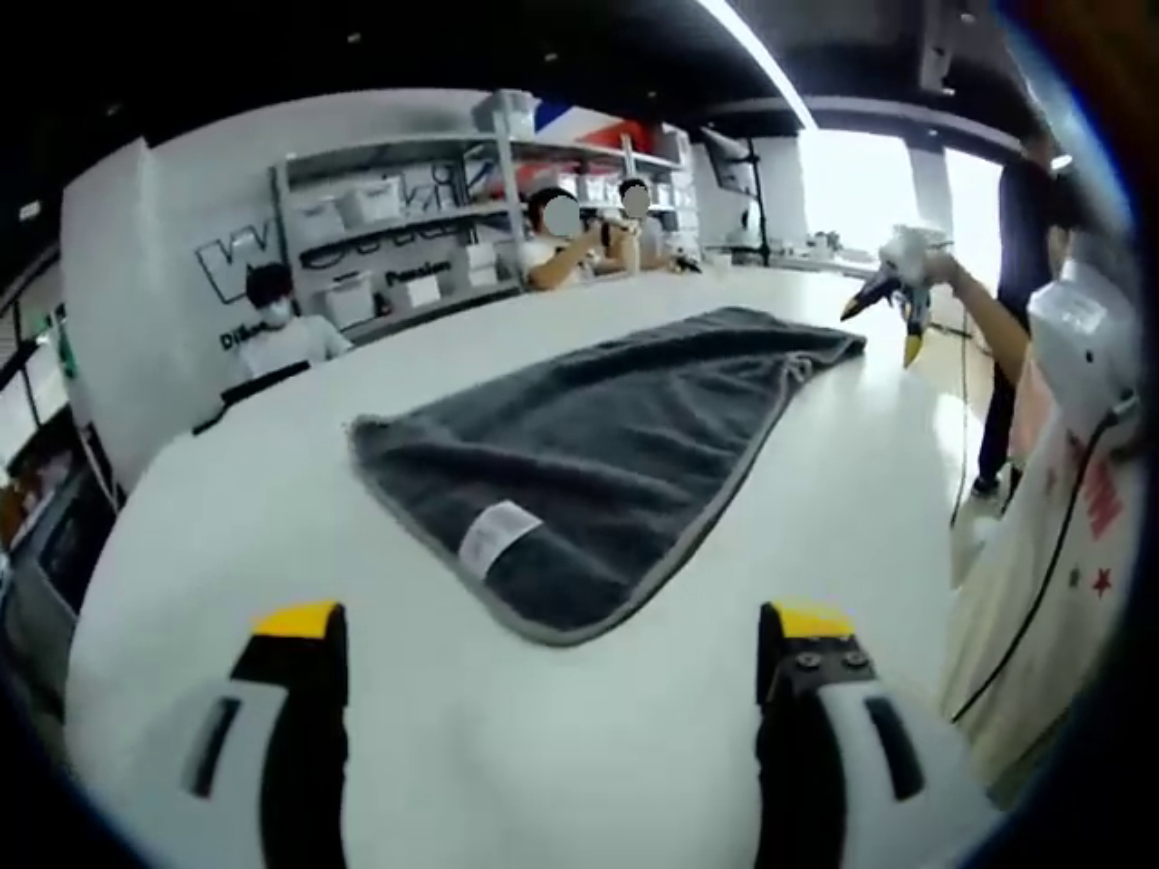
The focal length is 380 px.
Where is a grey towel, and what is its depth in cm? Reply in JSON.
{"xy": [607, 453], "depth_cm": 28.3}
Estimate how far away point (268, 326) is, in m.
1.28
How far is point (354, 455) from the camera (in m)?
0.36
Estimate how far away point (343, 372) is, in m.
0.73
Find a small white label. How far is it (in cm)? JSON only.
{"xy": [497, 538], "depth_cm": 21.2}
